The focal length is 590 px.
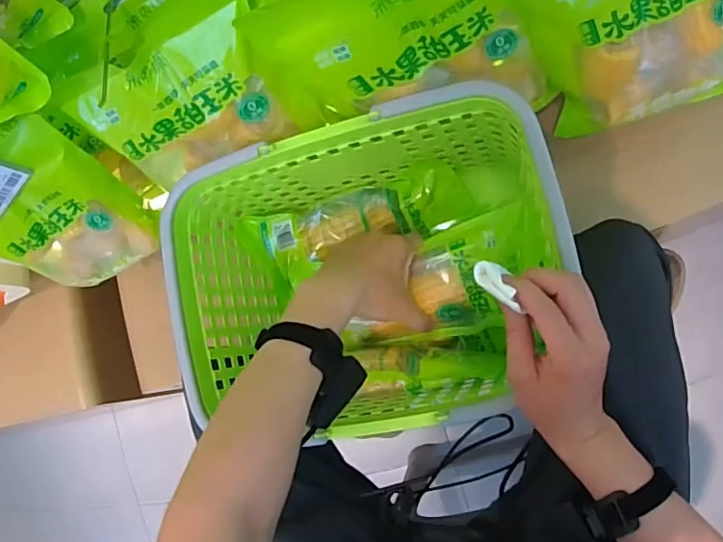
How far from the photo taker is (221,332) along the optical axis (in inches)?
24.47

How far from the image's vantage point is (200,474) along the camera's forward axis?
1.134ft

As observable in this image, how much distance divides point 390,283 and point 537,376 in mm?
192

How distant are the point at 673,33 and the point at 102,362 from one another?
903mm

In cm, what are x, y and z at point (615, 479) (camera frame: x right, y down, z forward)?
(18.4, 16.0, 39.4)

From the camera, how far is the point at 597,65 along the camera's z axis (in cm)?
45.8

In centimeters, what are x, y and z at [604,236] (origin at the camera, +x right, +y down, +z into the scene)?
(24.0, -3.2, 55.4)

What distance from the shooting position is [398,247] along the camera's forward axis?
574 millimetres

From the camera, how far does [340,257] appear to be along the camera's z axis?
0.55 meters

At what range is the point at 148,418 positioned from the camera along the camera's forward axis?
1.34 meters

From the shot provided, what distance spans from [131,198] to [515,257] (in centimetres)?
41.6

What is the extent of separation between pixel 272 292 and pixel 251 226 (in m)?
0.09

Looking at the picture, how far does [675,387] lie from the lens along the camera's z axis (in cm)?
50.2

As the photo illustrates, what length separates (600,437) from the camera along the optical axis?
0.41 meters

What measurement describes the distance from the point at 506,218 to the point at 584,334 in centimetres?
22.2

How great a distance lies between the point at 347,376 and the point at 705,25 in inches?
17.26

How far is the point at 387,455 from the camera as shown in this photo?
3.536ft

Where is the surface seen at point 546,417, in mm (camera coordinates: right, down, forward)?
(131, 108, 406)
